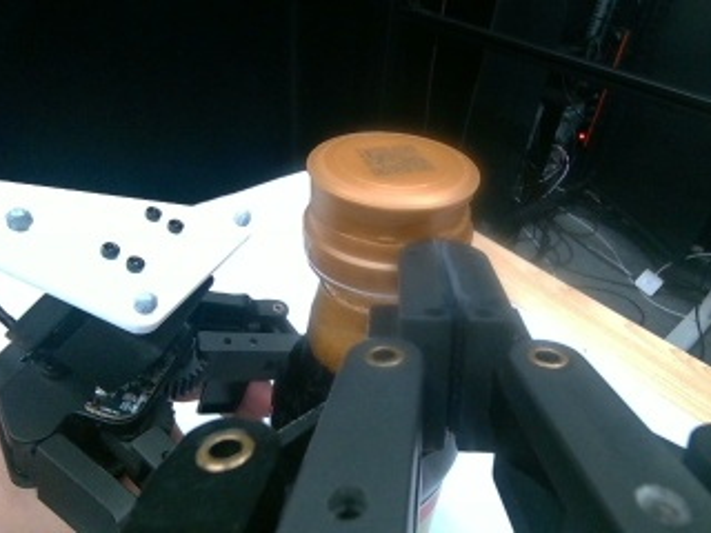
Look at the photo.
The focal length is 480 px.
Of the pair the point at (129,154) and the cap seen at (389,212), the one farther out is the point at (129,154).
The distance from the camera to the point at (669,103) comes out to 87.2 centimetres.
Looking at the point at (94,249) and the point at (41,123), the camera sits closer to the point at (94,249).
A string stretched from the cap seen at (389,212) to the point at (605,105) would measure 199.7 centimetres.
Measured from the camera, the point at (596,165) is 187.8 centimetres away.
The distance from the camera to the point at (674,167) is 151.4 centimetres.
